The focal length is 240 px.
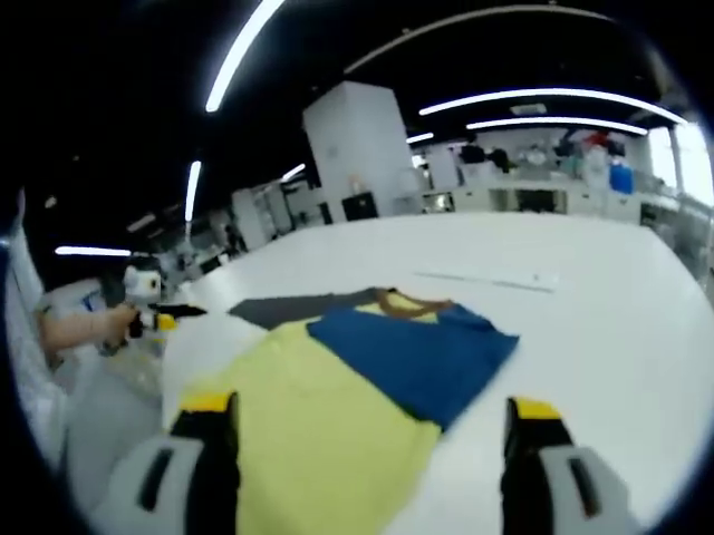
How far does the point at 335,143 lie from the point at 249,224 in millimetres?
3982

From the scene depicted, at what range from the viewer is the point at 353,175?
8.900 ft

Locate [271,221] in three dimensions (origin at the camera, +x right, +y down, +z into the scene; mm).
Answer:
(-2694, -1873, 5986)

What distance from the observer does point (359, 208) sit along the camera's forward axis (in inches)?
106.37

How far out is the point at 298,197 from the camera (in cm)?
575.1

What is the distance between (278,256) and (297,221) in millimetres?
5344

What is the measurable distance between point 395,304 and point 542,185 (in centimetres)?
235.4

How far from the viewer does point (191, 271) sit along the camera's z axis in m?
4.443

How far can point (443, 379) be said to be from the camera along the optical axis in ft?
0.724

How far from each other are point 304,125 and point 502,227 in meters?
3.653

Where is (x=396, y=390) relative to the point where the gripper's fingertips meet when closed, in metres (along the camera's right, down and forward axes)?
(0.019, 0.052, 0.099)

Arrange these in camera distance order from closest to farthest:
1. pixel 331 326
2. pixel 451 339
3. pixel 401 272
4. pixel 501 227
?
pixel 451 339 < pixel 331 326 < pixel 401 272 < pixel 501 227

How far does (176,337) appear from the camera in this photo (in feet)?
1.736

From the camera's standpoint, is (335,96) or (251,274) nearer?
(251,274)

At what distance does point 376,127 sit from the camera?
101.39 inches

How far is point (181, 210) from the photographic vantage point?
4.320m

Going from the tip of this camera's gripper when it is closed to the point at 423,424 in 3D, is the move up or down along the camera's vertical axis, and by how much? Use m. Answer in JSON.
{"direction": "down", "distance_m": 0.068}

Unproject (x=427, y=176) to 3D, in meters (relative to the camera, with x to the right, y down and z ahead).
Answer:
(0.692, -1.280, 2.408)

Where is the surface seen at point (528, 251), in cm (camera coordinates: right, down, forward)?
(38.0, -8.6, 45.4)

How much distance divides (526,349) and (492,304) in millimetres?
110

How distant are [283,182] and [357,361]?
6803mm

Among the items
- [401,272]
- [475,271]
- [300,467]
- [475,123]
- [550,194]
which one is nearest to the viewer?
[300,467]

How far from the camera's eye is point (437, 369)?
0.237m

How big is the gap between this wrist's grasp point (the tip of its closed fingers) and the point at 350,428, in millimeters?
114

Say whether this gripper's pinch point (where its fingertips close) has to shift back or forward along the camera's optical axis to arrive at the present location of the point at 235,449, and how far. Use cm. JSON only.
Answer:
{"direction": "back", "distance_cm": 5.8}

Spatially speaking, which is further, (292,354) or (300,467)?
(292,354)
